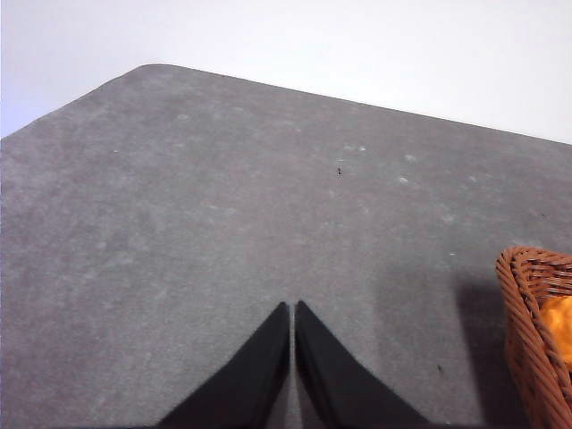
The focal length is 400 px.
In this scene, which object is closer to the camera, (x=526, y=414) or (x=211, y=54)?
(x=526, y=414)

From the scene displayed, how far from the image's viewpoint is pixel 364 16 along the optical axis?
65.3cm

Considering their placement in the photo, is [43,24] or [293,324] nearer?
[293,324]

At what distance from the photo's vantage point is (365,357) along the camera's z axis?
0.27 m

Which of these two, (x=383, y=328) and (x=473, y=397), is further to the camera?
(x=383, y=328)

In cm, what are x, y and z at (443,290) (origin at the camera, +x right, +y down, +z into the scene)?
(12.0, 6.3, 33.5)

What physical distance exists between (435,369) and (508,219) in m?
0.26

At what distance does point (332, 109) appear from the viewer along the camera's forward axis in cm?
67.4

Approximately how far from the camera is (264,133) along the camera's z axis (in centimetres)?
54.3

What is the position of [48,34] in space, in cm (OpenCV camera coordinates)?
(-43.7, -31.6, 71.4)

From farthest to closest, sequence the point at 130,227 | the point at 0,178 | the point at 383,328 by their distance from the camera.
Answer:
the point at 0,178, the point at 130,227, the point at 383,328

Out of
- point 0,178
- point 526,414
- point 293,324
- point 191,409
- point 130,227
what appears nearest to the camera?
point 191,409

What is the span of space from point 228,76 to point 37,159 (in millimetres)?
411

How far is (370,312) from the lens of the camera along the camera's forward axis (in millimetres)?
301

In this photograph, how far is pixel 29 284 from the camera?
0.880 ft

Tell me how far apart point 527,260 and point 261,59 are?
565 millimetres

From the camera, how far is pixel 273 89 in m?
0.71

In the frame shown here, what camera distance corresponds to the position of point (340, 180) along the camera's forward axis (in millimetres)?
469

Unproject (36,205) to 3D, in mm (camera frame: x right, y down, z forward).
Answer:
(-215, -7, 337)

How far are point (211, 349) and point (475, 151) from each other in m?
0.52

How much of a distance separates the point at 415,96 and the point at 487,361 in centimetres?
53.6

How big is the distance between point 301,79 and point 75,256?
0.53m

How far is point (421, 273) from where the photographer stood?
1.148 ft
